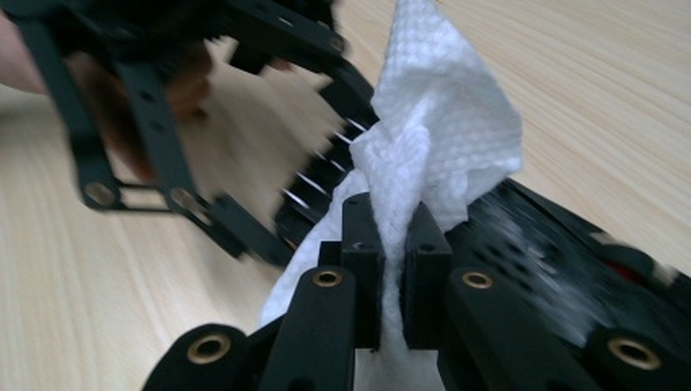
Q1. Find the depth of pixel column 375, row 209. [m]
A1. 0.088

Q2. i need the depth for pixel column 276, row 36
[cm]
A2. 13.6

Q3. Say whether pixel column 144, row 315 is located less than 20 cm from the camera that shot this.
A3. yes

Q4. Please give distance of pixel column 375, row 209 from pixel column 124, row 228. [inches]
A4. 5.4

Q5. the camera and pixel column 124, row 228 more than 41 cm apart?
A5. no

